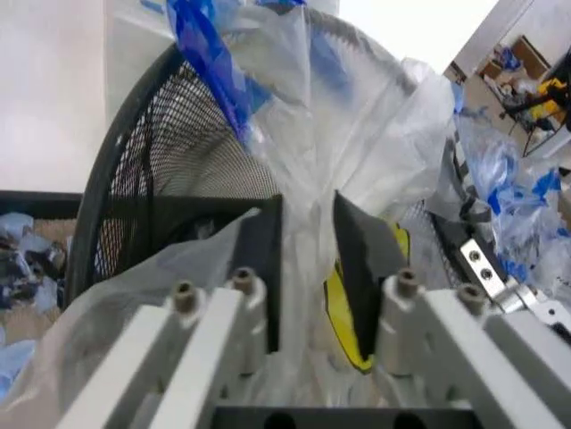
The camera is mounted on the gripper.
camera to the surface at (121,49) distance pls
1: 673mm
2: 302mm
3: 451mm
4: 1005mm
2
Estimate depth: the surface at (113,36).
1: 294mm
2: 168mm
1
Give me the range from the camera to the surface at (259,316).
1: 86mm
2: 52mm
1
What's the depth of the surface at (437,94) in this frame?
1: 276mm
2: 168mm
2
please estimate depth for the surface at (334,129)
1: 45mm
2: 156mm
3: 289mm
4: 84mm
2
